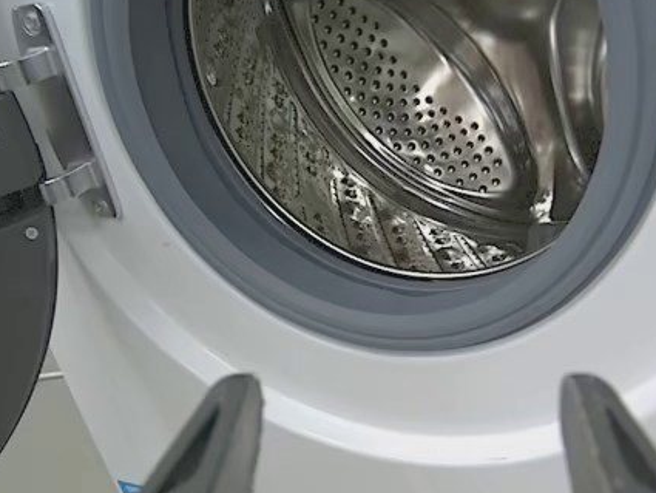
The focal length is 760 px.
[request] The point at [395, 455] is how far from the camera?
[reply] 52.0 centimetres.
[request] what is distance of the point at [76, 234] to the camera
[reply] 57.6 centimetres.
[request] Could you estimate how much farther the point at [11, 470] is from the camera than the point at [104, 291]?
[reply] 42.9 centimetres.
